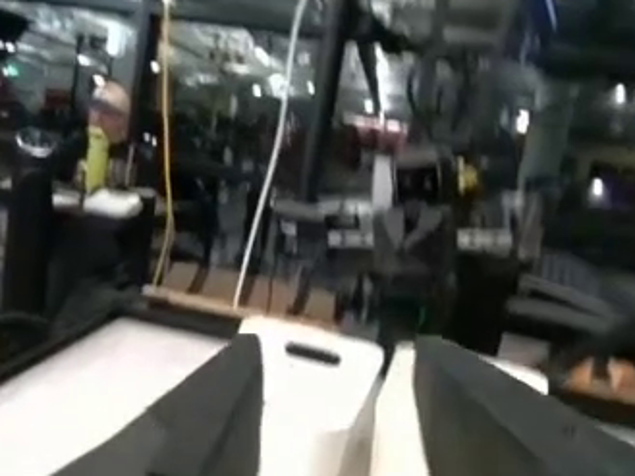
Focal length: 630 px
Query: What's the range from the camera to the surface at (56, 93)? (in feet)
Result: Depth: 11.7 ft.
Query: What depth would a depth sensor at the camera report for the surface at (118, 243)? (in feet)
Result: 7.6 ft, roughly.
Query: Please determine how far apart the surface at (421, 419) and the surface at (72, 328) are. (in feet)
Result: Looks like 2.2 ft.
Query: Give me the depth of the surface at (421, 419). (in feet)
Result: Maybe 0.3 ft.
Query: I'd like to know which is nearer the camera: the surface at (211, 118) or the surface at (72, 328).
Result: Pretty sure it's the surface at (72, 328).
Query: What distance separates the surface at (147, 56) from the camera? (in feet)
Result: Somewhere near 11.8 ft.
